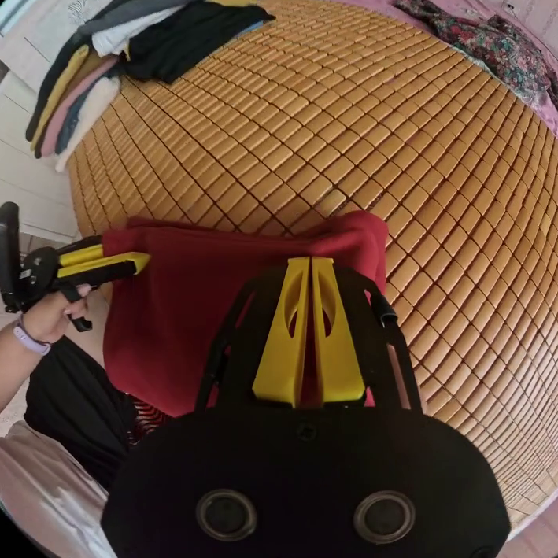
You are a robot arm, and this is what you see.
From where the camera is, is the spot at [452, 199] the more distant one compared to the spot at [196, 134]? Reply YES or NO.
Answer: NO.
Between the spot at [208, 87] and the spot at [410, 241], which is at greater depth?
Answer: spot at [208, 87]
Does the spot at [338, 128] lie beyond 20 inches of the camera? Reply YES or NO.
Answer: NO.
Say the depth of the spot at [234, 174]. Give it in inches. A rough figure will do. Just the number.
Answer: 11
